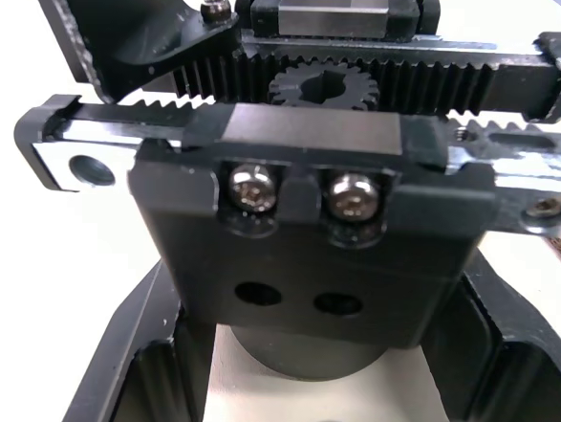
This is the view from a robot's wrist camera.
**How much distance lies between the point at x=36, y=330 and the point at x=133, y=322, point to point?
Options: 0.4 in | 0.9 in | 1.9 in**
1.9 in

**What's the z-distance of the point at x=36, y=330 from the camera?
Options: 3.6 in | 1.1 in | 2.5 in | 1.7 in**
3.6 in

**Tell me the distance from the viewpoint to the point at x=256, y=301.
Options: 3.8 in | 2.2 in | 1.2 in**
2.2 in

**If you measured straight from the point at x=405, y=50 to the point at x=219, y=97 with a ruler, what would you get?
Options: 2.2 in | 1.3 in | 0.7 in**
1.3 in

